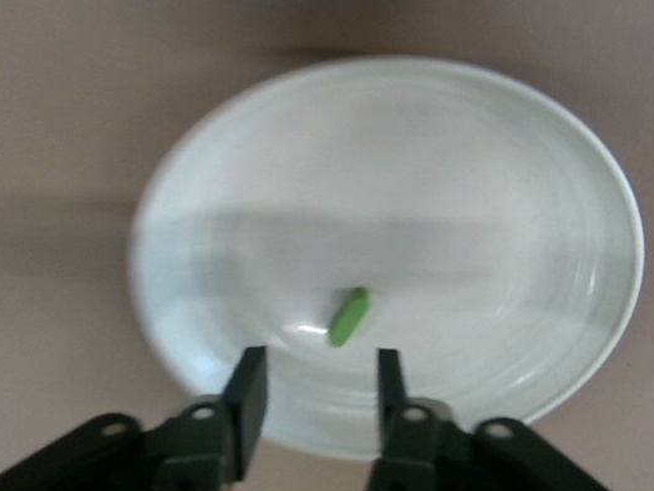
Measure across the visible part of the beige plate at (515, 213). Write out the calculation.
Real size ≈ 19.2 cm
Edge pixels: (138, 311), (633, 195)
Size in pixels = √((633 - 138)² + (311 - 195)²) = 508 px
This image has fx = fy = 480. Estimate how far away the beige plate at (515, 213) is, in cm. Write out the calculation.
Depth = focal length × real size / size in pixels = 480 × 19.2 / 508 = 18.1 cm
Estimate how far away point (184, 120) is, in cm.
17.9
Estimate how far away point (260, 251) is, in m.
0.202
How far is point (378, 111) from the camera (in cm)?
16.9
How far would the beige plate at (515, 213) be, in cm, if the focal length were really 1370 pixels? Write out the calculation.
Depth = focal length × real size / size in pixels = 1370 × 19.2 / 508 = 51.8 cm
